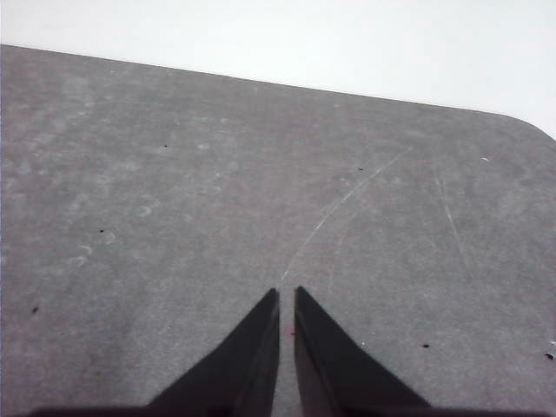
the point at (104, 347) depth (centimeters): 22.6
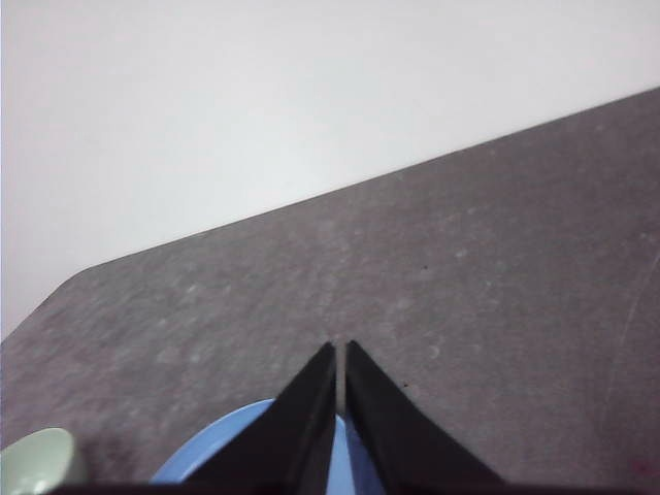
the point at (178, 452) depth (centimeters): 38.8
